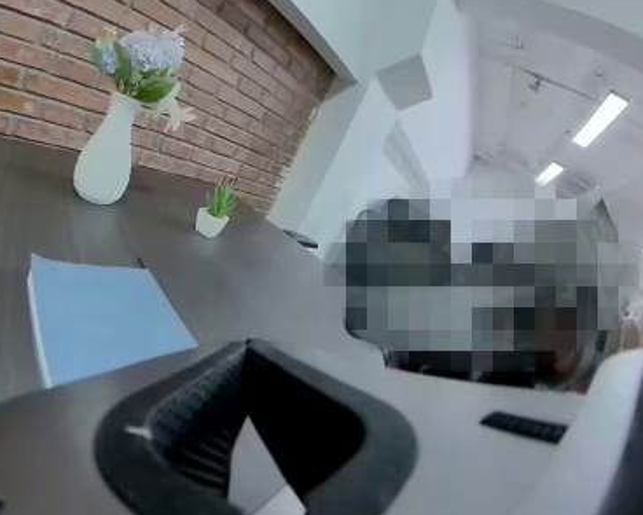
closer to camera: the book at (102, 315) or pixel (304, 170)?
The book at (102, 315)

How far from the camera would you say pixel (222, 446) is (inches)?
Approximately 3.5 in

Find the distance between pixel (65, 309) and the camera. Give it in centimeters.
Approximately 17.3 cm

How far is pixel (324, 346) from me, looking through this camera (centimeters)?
Approximately 41.3 cm

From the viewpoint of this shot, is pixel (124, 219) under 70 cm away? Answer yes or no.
Yes

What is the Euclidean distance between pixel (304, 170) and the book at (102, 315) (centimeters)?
Approximately 112.2 cm

